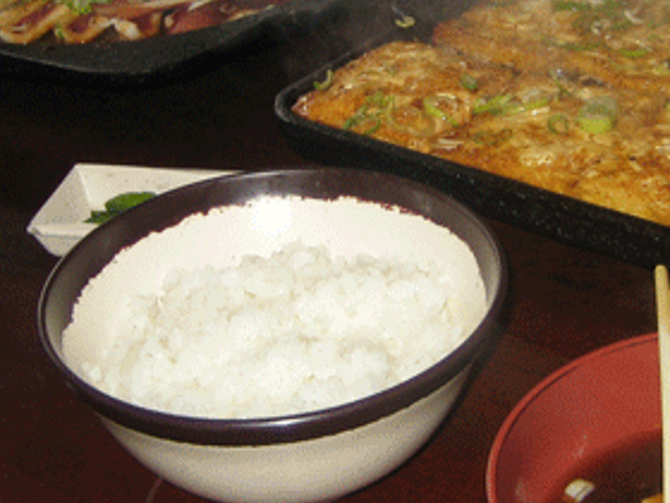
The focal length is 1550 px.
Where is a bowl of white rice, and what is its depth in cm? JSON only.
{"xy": [278, 331], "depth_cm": 48.4}
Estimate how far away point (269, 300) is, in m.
0.496
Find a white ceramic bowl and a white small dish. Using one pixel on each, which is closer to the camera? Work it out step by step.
White ceramic bowl: at (245, 233), depth ≈ 52.7 cm
White small dish: at (96, 195), depth ≈ 59.9 cm
Depths: 52.7 < 59.9
Answer: white ceramic bowl
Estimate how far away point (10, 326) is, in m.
0.571
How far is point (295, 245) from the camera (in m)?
0.522
